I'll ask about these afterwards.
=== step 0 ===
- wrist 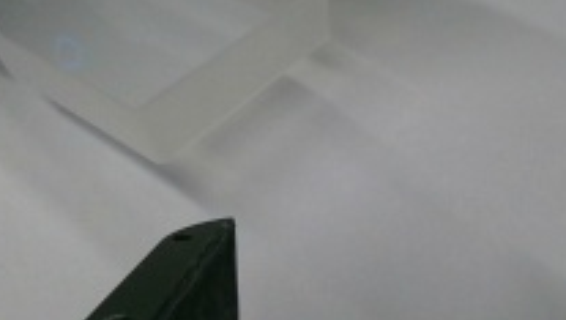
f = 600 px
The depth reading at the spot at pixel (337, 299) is 14 centimetres.
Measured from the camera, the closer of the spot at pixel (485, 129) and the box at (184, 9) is the spot at pixel (485, 129).
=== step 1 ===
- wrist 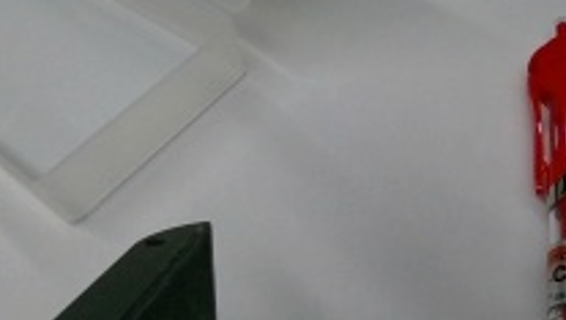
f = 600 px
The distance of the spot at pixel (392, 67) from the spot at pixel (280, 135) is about 4 centimetres.
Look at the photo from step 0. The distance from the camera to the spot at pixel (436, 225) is 15 centimetres.
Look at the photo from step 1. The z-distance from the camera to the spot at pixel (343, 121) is 17 centimetres.
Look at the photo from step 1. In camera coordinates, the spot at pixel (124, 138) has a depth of 18 centimetres.
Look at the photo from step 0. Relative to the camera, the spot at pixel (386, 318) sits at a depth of 14 centimetres.
